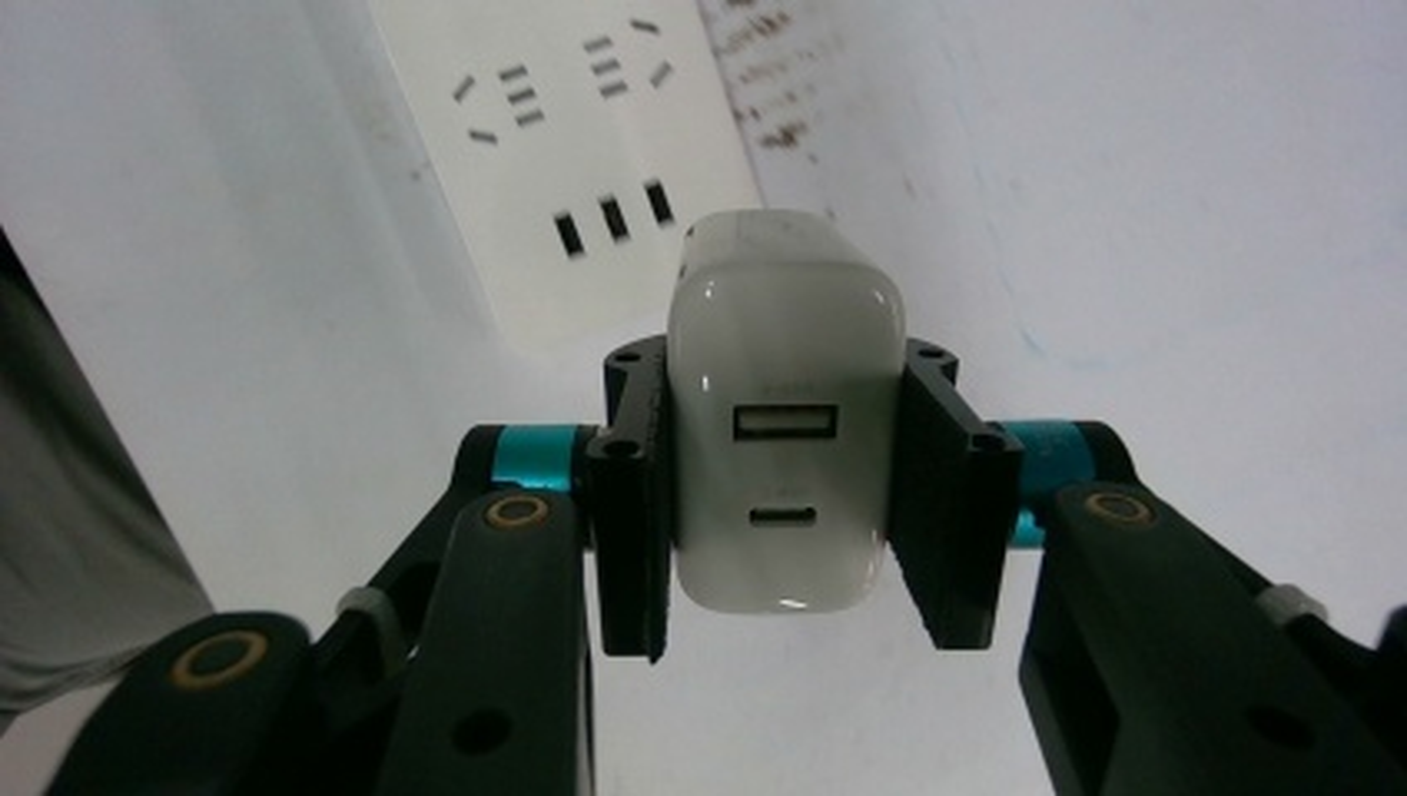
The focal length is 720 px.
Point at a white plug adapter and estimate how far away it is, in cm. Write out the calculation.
Location: (784, 310)
Opposite edges: (675, 411), (894, 411)
Size in pixels = 894 - 675 = 219 px
Real size ≈ 3.0 cm
Depth = focal length × real size / size in pixels = 720 × 3.0 / 219 = 9.9 cm
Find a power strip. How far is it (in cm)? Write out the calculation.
Location: (565, 91)
Opposite edges: (440, 181), (720, 88)
Size in pixels = √((720 - 440)² + (181 - 88)²) = 295 px
Real size ≈ 8.5 cm
Depth = focal length × real size / size in pixels = 720 × 8.5 / 295 = 20.7 cm
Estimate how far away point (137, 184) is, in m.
0.22
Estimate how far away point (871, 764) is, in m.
0.29
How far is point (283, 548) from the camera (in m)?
0.24
